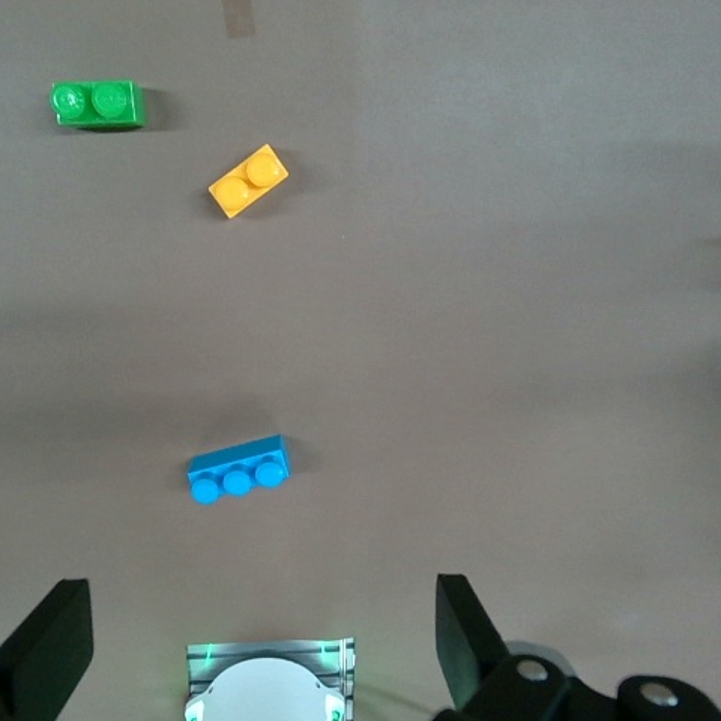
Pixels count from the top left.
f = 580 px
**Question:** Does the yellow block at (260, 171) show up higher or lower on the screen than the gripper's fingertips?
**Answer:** higher

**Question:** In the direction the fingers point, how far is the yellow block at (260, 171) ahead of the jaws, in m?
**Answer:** 0.323

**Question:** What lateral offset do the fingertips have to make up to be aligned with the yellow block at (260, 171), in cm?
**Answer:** left: 2.5

